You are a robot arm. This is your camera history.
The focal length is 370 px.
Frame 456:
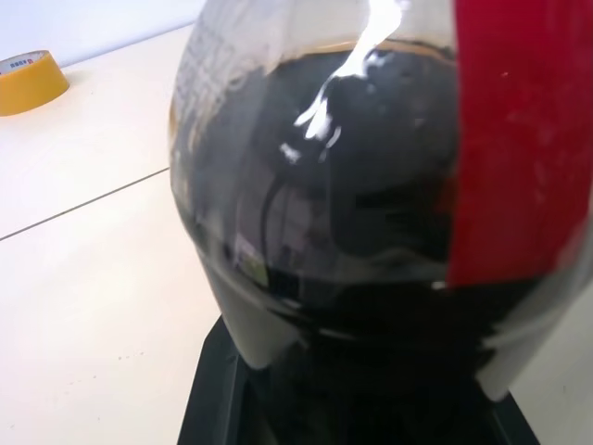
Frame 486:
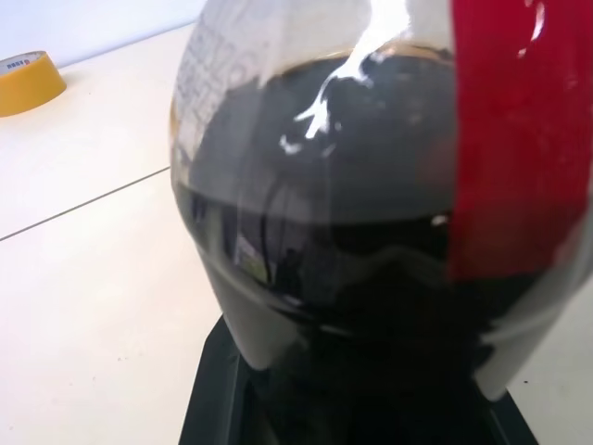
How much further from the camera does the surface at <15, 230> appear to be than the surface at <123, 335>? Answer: about 7.3 centimetres
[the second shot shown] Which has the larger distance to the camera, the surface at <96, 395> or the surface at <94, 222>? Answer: the surface at <94, 222>
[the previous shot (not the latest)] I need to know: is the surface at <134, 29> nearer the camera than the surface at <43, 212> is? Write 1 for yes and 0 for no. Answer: 0
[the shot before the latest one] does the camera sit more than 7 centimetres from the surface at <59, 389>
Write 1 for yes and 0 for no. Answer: 1
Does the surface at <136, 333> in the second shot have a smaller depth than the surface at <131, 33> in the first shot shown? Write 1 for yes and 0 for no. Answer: 1
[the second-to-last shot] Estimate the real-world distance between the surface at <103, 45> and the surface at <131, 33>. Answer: about 4.1 centimetres
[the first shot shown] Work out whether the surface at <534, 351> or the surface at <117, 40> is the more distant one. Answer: the surface at <117, 40>
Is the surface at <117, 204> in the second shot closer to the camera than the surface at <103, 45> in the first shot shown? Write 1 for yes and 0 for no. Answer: 1
